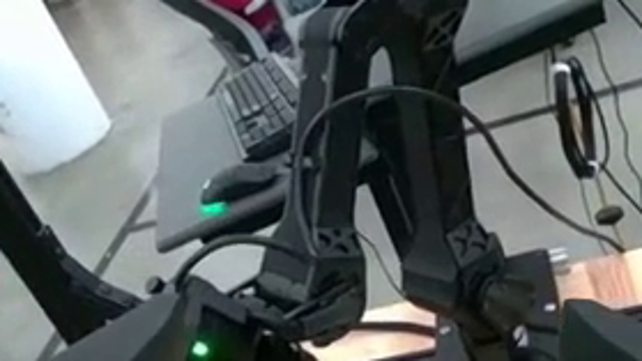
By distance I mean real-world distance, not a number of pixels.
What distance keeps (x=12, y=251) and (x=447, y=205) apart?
381mm

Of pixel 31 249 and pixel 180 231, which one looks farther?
pixel 180 231

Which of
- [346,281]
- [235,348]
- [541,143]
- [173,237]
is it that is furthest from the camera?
[541,143]

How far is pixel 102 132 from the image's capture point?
468.5 cm

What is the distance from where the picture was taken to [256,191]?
1093 millimetres

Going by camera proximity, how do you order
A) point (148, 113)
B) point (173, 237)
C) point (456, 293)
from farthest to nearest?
1. point (148, 113)
2. point (173, 237)
3. point (456, 293)

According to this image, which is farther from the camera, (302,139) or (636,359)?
(302,139)

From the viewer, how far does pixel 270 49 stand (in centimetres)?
327.2

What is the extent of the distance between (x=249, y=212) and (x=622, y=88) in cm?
225.6

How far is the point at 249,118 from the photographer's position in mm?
1303

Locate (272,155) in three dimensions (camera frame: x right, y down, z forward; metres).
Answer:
(-0.078, -0.040, 1.181)

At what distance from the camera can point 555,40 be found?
1.08 metres

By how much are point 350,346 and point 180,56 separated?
4.81 meters

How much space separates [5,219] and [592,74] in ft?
9.34

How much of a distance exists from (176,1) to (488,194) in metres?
1.63

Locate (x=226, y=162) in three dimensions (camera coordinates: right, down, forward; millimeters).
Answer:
(-155, -30, 1212)

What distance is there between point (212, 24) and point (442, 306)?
2.79 m

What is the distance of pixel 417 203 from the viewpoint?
0.61 metres

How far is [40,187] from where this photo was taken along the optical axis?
173.91 inches

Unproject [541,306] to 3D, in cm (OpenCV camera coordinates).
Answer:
(21.8, 12.5, 73.5)

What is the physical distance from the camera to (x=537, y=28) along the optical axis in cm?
105.8

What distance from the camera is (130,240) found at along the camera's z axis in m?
3.33

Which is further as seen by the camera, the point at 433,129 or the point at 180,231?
the point at 180,231
